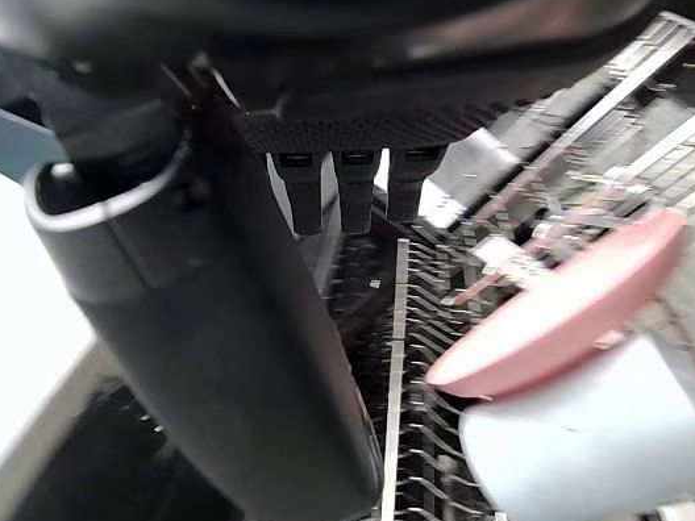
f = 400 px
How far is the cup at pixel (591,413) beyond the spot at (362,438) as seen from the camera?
11.3 centimeters more distance.
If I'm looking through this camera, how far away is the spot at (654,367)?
The depth is 18.4 centimeters.
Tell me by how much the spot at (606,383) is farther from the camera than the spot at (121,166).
14.3 centimeters behind.
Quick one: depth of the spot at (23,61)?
Approximately 4.6 centimeters.
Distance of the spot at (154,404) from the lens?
The spot at (154,404) sits about 6.5 centimeters away.
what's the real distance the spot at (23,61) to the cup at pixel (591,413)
My estimate is 24.2 centimeters.
